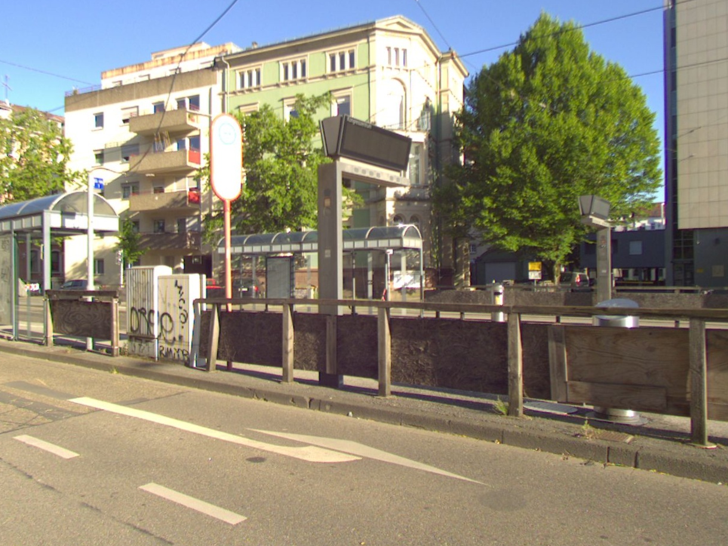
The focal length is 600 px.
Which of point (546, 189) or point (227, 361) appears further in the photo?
point (546, 189)

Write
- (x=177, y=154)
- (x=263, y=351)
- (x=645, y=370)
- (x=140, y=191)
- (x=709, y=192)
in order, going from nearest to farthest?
(x=645, y=370) → (x=263, y=351) → (x=709, y=192) → (x=177, y=154) → (x=140, y=191)

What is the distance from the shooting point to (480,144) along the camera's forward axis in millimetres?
33705

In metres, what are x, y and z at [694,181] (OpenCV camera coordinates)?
(18.24, -4.99, 35.87)

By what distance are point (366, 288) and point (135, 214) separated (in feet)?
61.2

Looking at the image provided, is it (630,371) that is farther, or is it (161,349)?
(161,349)

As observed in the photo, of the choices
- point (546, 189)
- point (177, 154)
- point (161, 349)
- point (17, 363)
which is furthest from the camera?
point (177, 154)

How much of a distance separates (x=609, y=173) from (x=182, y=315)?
1029 inches

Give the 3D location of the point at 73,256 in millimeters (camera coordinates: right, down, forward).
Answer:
(-22844, -1248, 44559)

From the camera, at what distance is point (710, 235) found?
35673mm

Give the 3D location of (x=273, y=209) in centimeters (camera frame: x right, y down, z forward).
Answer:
(-462, -309, 2976)

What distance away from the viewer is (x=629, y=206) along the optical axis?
30048 mm

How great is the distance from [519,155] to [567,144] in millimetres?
2140

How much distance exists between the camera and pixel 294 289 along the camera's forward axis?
22.5 meters

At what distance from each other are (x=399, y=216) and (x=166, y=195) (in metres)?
16.2

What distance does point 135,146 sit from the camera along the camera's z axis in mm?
42408

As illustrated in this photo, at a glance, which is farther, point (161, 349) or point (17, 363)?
point (17, 363)

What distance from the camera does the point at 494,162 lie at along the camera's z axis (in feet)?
99.8

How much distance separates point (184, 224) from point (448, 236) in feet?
61.3

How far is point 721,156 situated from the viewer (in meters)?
35.2

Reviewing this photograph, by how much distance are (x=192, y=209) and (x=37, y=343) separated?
2913 cm

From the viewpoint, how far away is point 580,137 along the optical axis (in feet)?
95.0

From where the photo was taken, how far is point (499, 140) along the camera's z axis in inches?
1236
